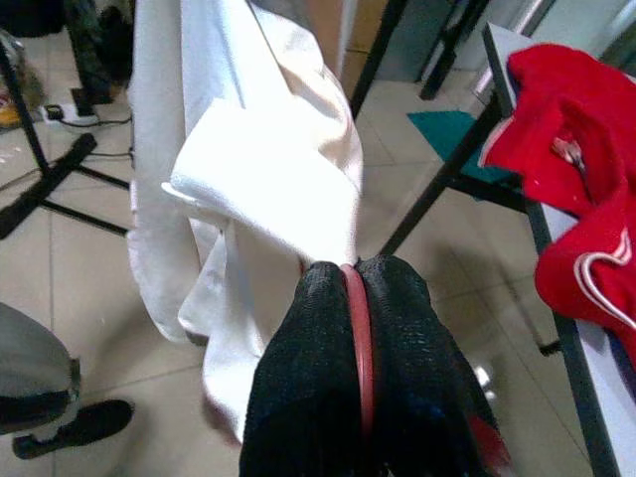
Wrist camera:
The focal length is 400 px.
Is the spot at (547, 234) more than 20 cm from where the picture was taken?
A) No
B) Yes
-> B
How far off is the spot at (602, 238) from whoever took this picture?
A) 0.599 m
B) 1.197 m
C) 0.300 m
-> C
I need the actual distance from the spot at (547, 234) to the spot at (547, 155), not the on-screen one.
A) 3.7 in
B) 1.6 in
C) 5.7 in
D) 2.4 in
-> A
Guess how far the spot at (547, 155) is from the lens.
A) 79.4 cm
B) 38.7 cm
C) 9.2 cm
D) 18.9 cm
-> B
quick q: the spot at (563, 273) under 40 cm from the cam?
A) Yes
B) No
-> A
